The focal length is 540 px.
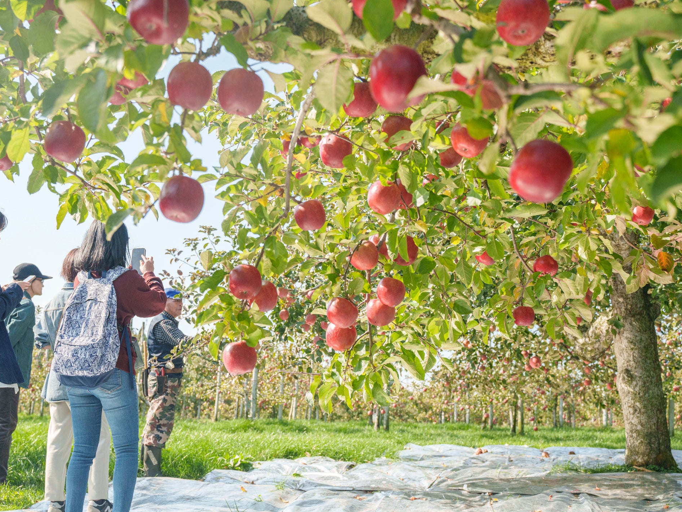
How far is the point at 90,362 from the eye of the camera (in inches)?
101

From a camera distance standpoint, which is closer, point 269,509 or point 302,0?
point 302,0

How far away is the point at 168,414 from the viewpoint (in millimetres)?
4415

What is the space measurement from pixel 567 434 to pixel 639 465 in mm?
7947

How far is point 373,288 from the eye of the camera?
12.0 feet

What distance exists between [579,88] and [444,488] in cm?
440

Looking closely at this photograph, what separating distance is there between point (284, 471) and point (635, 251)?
13.1 ft

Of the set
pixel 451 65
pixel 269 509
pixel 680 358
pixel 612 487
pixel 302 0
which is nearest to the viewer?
pixel 451 65

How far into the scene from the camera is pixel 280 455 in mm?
6407

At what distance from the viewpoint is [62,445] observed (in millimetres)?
3237

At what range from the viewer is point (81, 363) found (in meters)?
2.56

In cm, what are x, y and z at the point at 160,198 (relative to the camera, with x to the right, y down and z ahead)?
(-43, -14, 126)

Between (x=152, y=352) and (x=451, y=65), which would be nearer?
(x=451, y=65)

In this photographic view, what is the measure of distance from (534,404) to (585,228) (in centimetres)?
1701

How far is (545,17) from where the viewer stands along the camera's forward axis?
990mm

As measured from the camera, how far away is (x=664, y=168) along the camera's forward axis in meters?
0.68

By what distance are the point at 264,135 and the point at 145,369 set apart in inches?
127

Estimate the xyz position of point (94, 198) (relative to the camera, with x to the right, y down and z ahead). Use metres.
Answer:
(-0.89, -0.21, 1.92)

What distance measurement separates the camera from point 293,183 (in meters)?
1.84

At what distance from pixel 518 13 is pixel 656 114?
0.39 metres

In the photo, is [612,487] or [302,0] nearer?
[302,0]

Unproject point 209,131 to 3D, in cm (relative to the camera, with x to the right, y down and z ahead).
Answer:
(-87, -82, 354)

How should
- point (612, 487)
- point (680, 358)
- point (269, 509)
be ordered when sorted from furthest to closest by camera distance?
point (680, 358)
point (612, 487)
point (269, 509)
